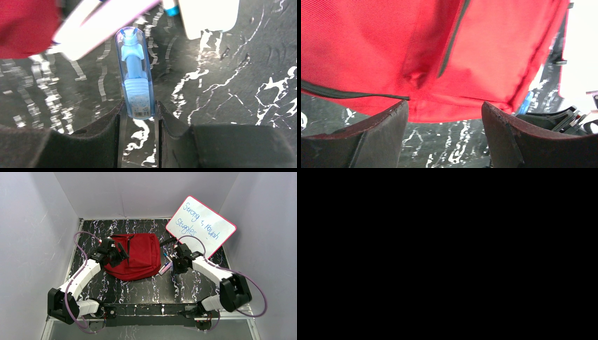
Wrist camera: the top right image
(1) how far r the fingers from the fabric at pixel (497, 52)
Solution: 0.130m.
